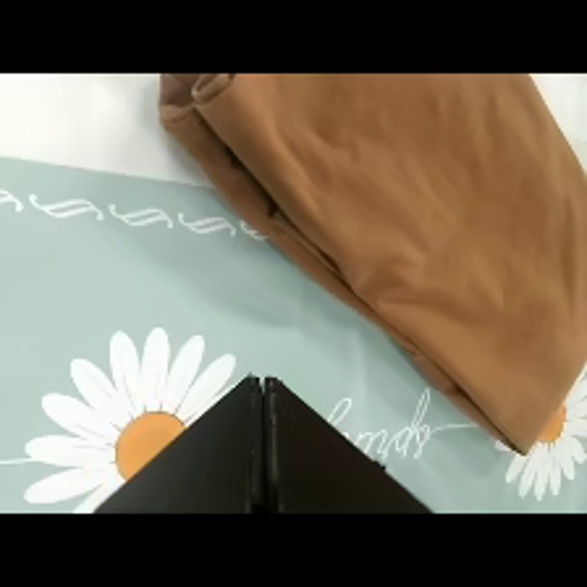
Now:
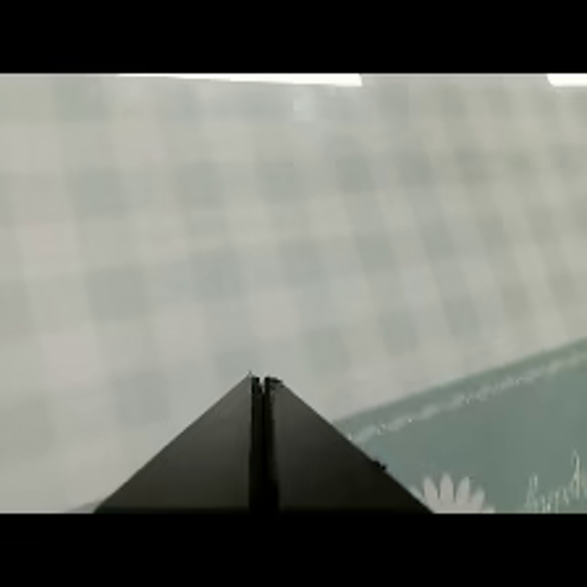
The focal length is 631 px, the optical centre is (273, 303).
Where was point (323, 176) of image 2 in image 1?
out of view
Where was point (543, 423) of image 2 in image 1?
out of view
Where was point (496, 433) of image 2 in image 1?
out of view
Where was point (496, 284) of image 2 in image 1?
out of view
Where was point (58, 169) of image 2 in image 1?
out of view
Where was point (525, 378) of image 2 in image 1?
out of view
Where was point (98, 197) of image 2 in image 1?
out of view
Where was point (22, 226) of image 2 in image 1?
out of view
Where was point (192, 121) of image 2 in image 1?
out of view
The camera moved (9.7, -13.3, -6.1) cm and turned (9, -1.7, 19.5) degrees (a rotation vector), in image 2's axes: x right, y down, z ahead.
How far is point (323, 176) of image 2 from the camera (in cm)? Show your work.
Same point in image 1: out of view, so can't triangulate
Depth ≈ 54.4 cm
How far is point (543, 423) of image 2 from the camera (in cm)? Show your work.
Same point in image 1: out of view, so can't triangulate
Depth ≈ 59.0 cm
